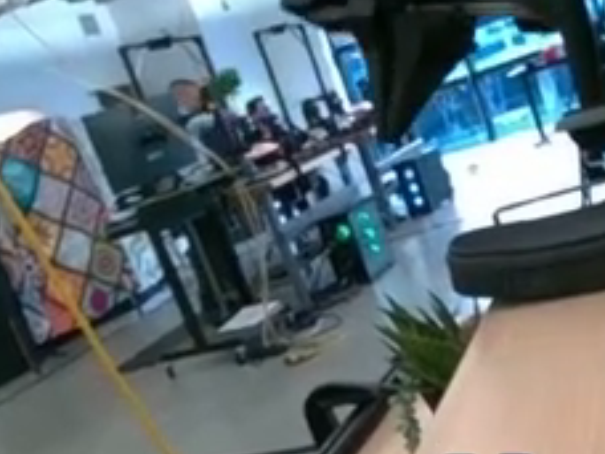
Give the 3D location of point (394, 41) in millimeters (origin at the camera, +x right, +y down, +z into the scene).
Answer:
(57, -112, 537)

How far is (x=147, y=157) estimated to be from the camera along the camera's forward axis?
5056mm

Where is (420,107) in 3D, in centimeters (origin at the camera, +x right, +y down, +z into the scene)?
(7.5, -7.4, 54.7)

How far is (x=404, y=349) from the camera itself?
654 mm

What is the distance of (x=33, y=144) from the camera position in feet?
18.837

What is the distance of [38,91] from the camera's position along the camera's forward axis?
19.313 feet

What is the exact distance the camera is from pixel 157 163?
16.642 feet

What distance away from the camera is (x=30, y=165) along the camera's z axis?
573.0 cm

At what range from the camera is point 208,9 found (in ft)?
19.416

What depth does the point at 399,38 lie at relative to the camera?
53.3 centimetres

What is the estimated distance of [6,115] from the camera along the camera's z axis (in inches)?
228.45

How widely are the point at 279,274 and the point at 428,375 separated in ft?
15.383

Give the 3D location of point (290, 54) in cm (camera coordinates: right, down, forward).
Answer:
(-5.7, -111.0, 582.9)
